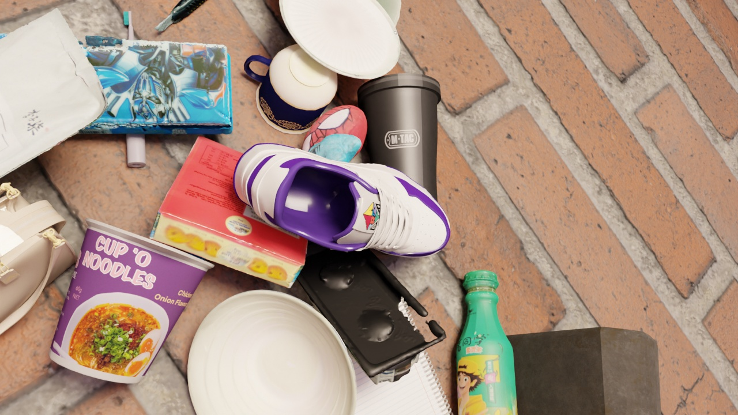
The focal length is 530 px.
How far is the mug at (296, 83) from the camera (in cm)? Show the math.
Edge pixels: (247, 58), (321, 114)
Actual span across the line of sight ≈ 11.0 cm
Span in pixels = √((321 − 247)² + (114 − 58)²) = 93 px
Depth = focal length × actual span / span in pixels = 530 × 11.0 / 93 = 62.7 cm
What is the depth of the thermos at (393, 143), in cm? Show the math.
Edge pixels: (432, 78), (433, 197)
Actual span across the line of sight ≈ 14.8 cm
Span in pixels = √((433 − 432)² + (197 − 78)²) = 119 px
Depth = focal length × actual span / span in pixels = 530 × 14.8 / 119 = 65.9 cm
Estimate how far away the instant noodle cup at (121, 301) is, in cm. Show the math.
Edge pixels: (151, 239), (102, 379)
Actual span across the line of sight ≈ 13.6 cm
Span in pixels = √((151 − 102)² + (379 − 239)²) = 148 px
Depth = focal length × actual span / span in pixels = 530 × 13.6 / 148 = 48.7 cm
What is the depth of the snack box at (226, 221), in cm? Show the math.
Edge pixels: (164, 198), (306, 252)
Actual span across the line of sight ≈ 15.9 cm
Span in pixels = √((306 − 164)² + (252 − 198)²) = 152 px
Depth = focal length × actual span / span in pixels = 530 × 15.9 / 152 = 55.4 cm
